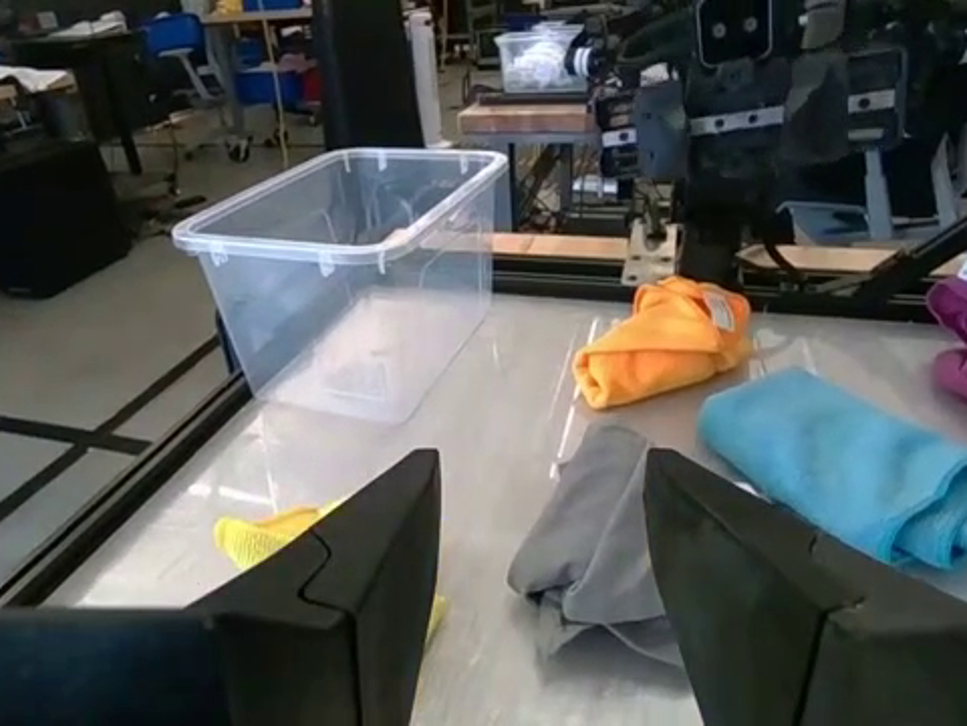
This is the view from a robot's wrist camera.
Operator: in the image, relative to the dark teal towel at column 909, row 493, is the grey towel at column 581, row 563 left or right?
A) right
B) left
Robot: B) left
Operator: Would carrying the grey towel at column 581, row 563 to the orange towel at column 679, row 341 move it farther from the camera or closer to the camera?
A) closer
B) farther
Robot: B) farther
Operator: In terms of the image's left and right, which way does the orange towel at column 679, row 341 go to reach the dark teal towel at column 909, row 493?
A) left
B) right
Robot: B) right
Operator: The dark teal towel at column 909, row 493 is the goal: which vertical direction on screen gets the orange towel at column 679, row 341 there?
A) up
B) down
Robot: B) down
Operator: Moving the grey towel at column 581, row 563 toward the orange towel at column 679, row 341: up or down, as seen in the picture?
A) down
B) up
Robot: B) up
